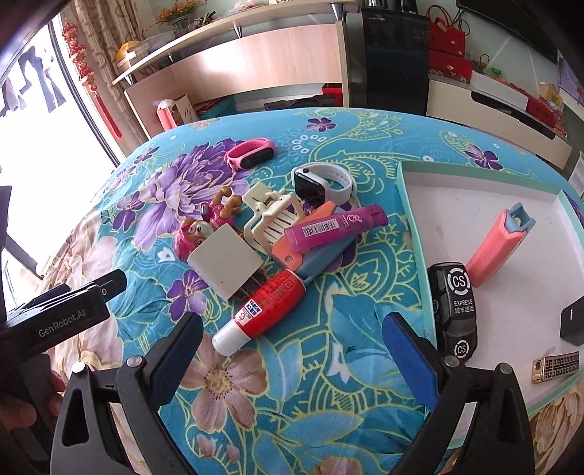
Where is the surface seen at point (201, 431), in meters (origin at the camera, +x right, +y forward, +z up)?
(-0.062, 0.109, -0.125)

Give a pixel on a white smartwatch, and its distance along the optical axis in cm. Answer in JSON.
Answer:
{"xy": [323, 182], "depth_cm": 18.4}

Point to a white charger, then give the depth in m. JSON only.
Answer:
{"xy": [225, 260], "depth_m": 0.152}

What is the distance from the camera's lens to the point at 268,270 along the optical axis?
0.181 m

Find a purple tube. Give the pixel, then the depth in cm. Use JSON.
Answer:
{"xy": [335, 227], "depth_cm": 15.6}

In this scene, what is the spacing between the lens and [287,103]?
107.8 cm

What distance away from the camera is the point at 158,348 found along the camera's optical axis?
0.074m

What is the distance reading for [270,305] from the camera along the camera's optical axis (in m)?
0.142

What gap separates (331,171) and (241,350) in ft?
0.602

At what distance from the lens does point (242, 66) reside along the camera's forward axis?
3.340 feet

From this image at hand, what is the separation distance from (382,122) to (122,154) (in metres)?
1.542

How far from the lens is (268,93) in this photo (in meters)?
1.322

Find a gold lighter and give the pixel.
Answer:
[555,367]

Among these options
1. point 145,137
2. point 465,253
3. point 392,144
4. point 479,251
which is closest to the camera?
point 479,251

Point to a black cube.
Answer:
(573, 321)

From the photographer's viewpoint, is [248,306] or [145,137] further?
[145,137]

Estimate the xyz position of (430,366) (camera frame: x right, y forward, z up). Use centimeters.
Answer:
(5.1, 6.3, -4.2)

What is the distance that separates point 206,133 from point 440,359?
0.439 meters

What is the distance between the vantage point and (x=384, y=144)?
0.786 feet

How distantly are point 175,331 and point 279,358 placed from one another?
0.075 metres

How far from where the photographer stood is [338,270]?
168 millimetres

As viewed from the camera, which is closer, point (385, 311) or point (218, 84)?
point (385, 311)

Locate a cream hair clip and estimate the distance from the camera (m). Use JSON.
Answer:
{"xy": [272, 215], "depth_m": 0.168}
